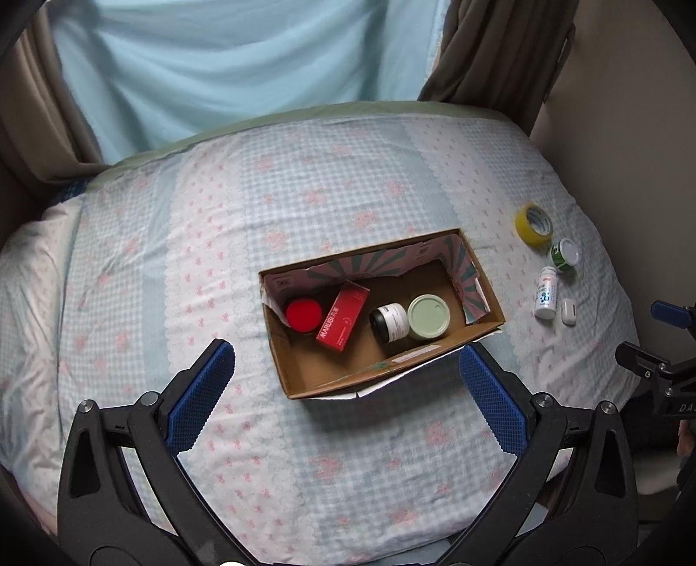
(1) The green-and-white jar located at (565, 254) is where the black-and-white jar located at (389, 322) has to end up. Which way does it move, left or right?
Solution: right
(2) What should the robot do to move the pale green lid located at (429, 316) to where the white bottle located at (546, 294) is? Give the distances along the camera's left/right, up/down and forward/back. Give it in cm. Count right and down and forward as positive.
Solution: 27, -2, 3
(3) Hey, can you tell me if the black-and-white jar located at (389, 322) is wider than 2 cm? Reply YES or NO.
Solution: YES
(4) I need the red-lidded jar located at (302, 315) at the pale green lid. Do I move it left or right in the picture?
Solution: right
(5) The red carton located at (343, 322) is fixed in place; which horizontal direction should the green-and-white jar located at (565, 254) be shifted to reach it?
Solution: left
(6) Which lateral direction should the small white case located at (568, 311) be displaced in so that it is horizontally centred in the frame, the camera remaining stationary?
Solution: left
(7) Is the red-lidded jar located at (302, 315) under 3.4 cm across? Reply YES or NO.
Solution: NO
